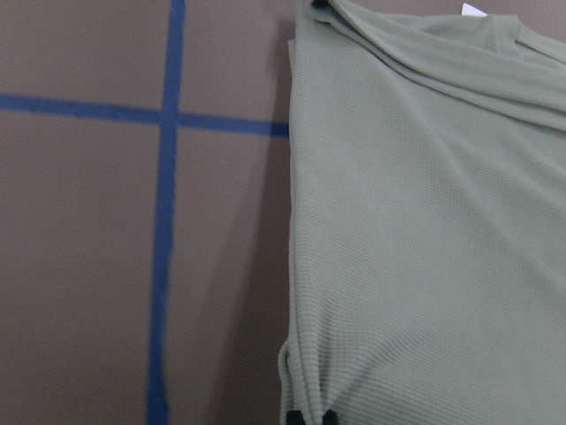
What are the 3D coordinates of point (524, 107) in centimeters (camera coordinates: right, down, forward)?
(18.2, -8.1, 30.9)

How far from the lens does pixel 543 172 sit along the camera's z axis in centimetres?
29.0

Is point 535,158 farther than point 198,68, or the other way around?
point 535,158

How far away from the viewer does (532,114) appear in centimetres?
30.7

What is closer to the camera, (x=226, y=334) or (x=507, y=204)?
(x=226, y=334)

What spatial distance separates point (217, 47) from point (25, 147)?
13.5 cm

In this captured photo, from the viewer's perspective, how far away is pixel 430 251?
0.245 m

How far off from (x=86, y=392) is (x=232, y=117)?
0.174m

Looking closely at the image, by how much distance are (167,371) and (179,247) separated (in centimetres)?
6.5

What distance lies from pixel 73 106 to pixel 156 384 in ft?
0.551

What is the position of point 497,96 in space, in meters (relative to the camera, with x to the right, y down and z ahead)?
(0.159, -0.088, 0.304)

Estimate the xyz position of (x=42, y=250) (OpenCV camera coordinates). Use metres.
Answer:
(-0.128, 0.019, 0.219)

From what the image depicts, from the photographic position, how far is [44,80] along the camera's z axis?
248mm

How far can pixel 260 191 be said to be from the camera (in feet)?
0.806

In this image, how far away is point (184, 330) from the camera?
0.220 m

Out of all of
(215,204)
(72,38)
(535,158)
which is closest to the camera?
(215,204)

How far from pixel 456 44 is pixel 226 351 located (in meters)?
0.272

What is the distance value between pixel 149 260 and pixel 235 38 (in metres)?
0.163

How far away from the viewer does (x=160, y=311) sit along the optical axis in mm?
221

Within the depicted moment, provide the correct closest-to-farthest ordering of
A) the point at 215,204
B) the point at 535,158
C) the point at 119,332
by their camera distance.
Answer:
the point at 119,332, the point at 215,204, the point at 535,158

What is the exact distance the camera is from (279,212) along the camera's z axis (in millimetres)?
243

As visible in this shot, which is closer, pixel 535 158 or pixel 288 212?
pixel 288 212

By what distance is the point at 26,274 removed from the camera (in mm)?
214
